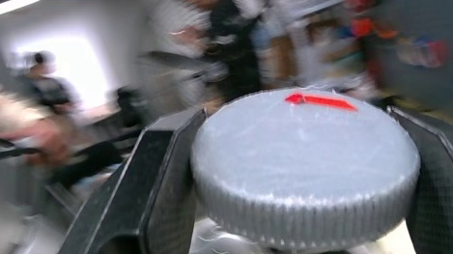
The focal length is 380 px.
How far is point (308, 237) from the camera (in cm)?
6.7
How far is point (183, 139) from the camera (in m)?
0.08
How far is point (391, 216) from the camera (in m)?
0.07
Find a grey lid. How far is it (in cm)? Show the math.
Pixel: (303, 167)
Endpoints: (191, 157), (414, 186)
Apparent span = √((414 - 191)² + (186 - 157)²) = 225 px
Physical span ≈ 4.5 cm
Distance from the camera = focal length · physical span / apparent span = 380 · 4.5 / 225 = 7.6 cm
